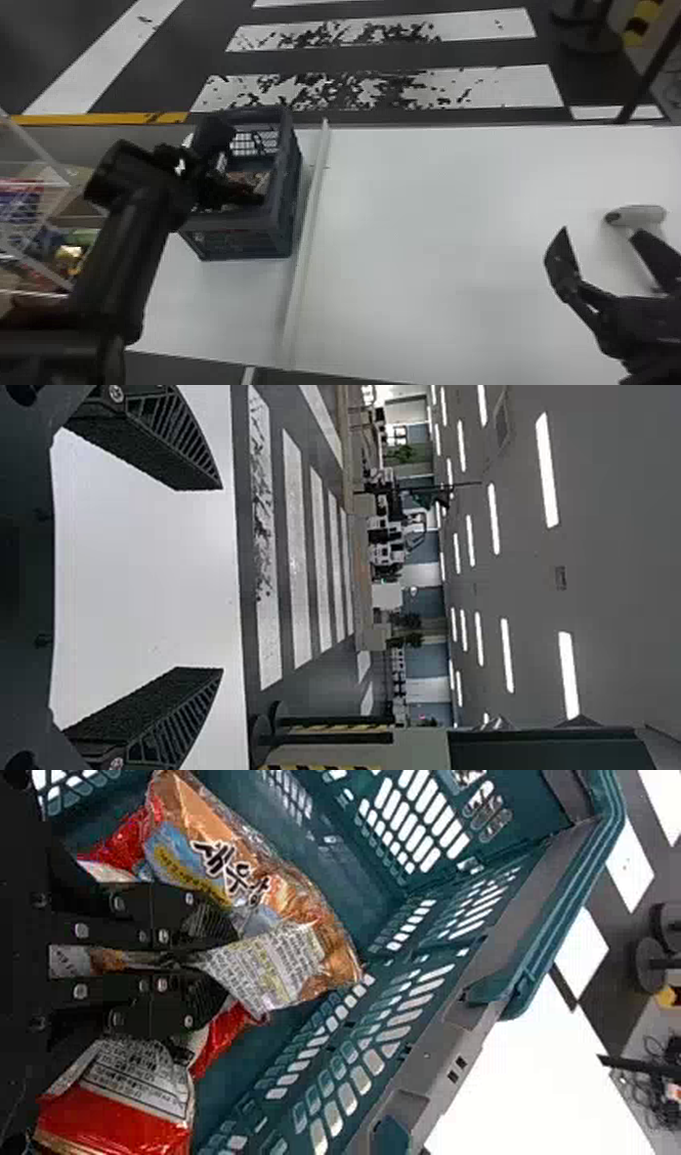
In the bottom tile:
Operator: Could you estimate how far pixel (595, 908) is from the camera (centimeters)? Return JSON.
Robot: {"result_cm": 172.1}
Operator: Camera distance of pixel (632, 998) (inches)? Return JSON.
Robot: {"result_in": 71.7}
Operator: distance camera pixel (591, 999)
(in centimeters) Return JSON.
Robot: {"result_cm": 166.4}
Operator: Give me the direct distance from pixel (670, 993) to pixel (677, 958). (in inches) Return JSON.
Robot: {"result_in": 8.2}
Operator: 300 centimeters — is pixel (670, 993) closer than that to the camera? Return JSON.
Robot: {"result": true}
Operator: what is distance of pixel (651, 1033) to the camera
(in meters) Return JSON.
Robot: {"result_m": 1.876}
